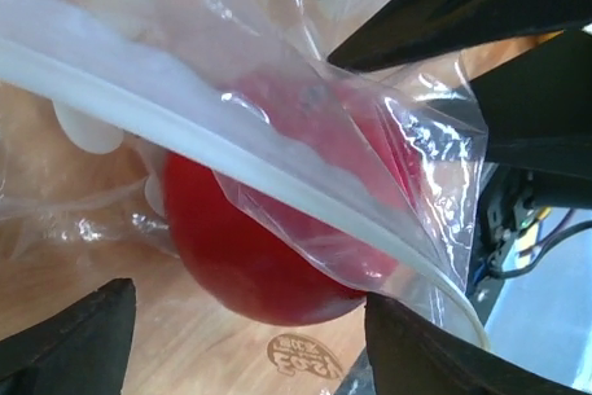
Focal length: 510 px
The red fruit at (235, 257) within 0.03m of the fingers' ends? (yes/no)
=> yes
